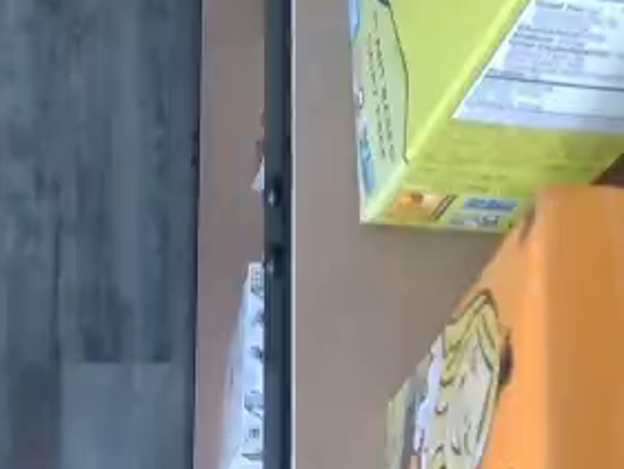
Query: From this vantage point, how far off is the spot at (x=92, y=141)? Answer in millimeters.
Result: Looks like 1127 millimeters.
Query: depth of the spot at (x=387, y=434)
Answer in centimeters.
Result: Close to 32.8 centimeters.
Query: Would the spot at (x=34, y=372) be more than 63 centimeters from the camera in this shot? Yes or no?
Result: yes
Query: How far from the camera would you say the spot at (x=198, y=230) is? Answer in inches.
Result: The depth is 40.6 inches.
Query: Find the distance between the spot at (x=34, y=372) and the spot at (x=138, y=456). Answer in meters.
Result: Around 0.104 meters.
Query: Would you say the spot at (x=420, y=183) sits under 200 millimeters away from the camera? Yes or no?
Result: no
